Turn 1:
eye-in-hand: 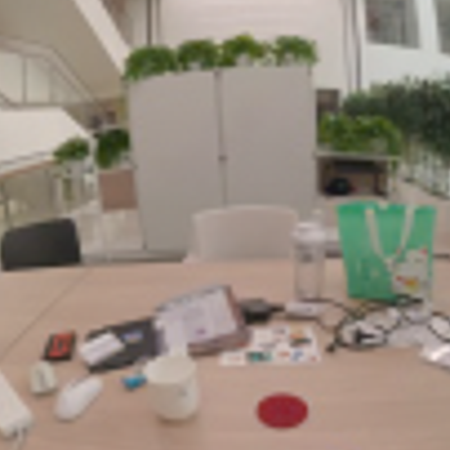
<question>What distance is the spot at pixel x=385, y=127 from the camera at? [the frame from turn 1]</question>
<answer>Maybe 3.18 meters.</answer>
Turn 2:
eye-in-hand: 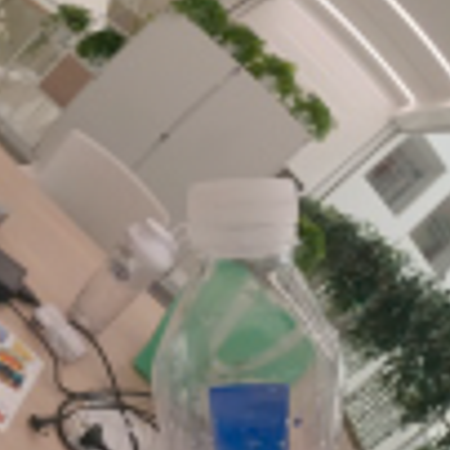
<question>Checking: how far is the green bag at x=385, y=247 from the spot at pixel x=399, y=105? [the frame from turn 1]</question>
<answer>It's about 4.45 meters.</answer>
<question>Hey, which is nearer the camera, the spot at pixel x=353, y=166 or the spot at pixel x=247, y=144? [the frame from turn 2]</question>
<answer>the spot at pixel x=247, y=144</answer>
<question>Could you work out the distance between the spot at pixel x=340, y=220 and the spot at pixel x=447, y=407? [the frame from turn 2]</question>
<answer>approx 2.98 meters</answer>
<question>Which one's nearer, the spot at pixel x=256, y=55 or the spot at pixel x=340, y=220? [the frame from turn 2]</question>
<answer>The spot at pixel x=256, y=55, it seems.</answer>
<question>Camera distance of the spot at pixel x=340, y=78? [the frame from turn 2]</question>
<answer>7.11 meters, roughly.</answer>
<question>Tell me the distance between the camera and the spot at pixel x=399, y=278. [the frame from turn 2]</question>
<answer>Depth: 3.56 meters.</answer>
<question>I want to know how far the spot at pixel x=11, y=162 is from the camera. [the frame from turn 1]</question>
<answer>Roughly 4.36 meters.</answer>
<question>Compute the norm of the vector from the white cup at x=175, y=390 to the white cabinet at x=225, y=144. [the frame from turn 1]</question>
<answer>Approximately 2.80 meters.</answer>
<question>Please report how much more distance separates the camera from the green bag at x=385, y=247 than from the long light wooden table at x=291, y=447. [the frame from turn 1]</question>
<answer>By about 0.43 meters.</answer>
